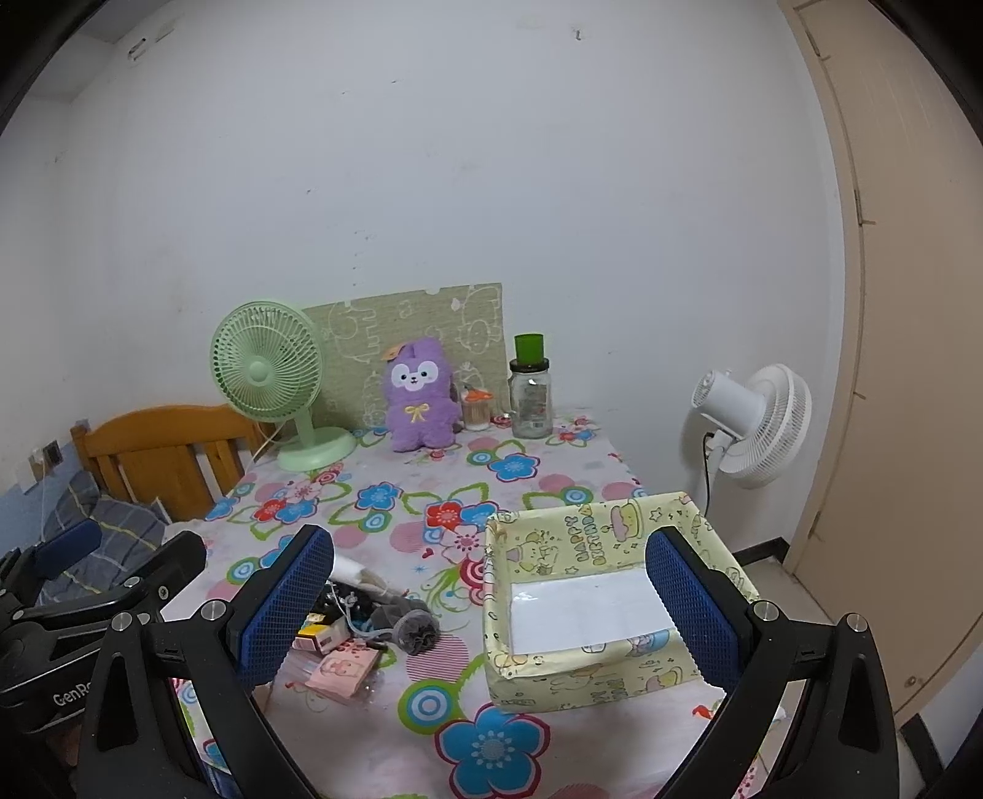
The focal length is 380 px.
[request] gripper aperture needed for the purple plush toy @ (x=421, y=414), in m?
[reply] 0.119
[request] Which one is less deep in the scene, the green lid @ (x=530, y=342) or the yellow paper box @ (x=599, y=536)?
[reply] yellow paper box
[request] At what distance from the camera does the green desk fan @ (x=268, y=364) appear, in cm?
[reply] 53.1
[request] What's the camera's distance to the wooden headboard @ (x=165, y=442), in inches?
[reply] 29.9
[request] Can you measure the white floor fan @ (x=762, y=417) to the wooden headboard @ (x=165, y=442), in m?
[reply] 1.469
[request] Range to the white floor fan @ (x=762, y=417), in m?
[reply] 0.643
